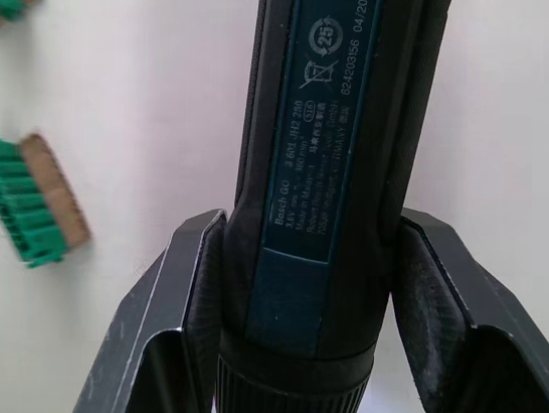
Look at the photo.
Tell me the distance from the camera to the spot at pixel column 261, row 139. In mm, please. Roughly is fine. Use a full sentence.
Looking through the camera, the spot at pixel column 261, row 139 is about 71 millimetres away.
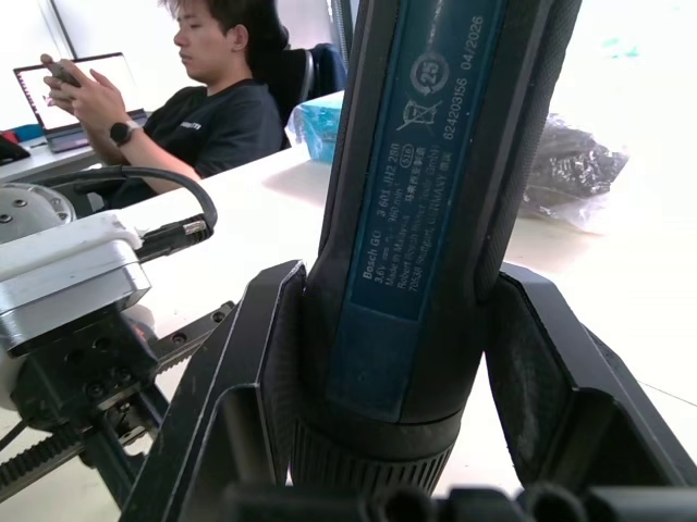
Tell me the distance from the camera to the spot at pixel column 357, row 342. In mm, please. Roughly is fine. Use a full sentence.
Looking through the camera, the spot at pixel column 357, row 342 is about 77 millimetres away.
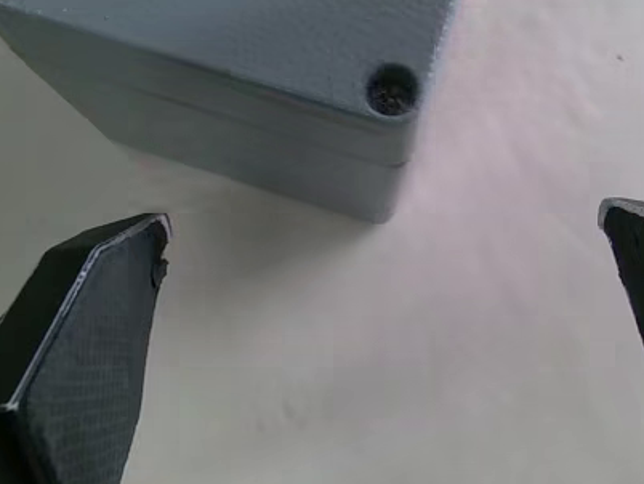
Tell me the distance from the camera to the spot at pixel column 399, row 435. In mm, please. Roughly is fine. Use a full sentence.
Looking through the camera, the spot at pixel column 399, row 435 is about 129 millimetres away.
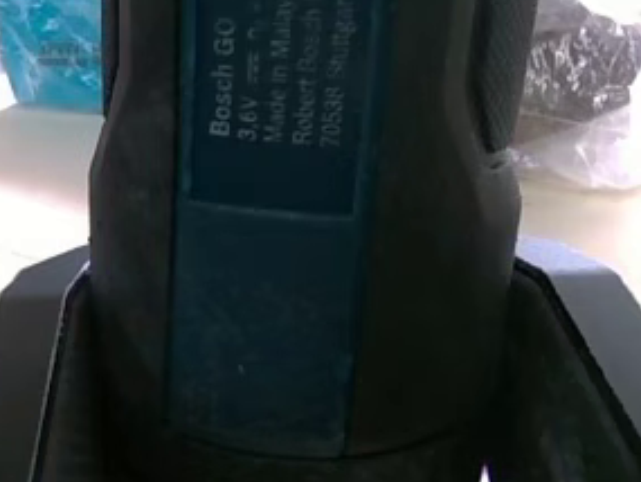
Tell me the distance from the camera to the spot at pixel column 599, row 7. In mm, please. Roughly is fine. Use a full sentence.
Looking through the camera, the spot at pixel column 599, row 7 is about 422 millimetres away.
